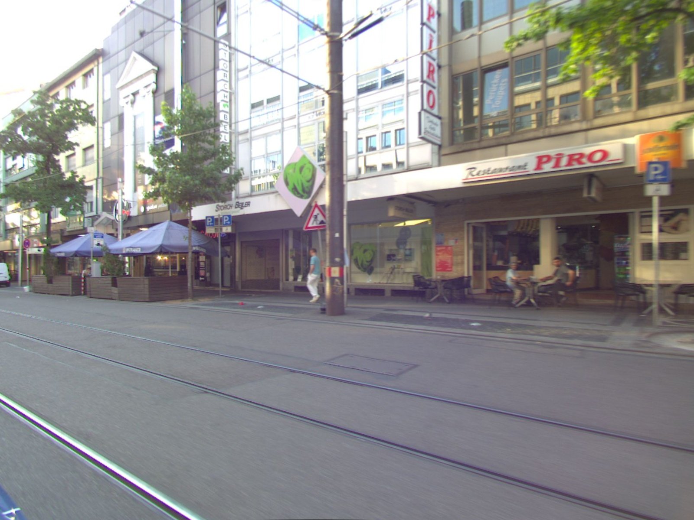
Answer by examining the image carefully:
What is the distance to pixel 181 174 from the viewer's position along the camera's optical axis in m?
16.0

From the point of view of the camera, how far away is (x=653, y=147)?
9170mm

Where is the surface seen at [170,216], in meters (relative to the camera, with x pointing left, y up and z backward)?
(8.56, 2.08, -20.48)

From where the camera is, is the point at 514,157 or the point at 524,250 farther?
the point at 524,250

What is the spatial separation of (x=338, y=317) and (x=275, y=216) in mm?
8653

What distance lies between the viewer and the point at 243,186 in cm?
2117

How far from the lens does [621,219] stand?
1686cm

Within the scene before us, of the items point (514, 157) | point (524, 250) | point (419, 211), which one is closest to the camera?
point (514, 157)

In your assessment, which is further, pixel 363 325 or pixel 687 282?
pixel 687 282

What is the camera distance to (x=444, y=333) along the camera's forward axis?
29.0ft

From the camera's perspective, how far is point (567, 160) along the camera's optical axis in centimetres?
1012

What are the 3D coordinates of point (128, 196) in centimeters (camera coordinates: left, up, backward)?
(1451, 413, -2778)

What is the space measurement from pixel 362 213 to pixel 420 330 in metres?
8.52

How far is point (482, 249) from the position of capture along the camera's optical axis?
15159 mm

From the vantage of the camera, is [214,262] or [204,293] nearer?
[204,293]

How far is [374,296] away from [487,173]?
6.71 metres

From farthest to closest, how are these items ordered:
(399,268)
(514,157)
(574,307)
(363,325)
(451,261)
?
(399,268) → (451,261) → (574,307) → (514,157) → (363,325)

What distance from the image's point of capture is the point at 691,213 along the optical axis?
11067 mm

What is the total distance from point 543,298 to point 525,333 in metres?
4.46

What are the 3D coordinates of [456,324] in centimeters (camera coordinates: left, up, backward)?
(-243, -140, -984)

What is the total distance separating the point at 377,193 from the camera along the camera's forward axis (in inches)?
522

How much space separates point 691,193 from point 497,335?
21.9 ft

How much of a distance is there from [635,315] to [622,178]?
10.8ft
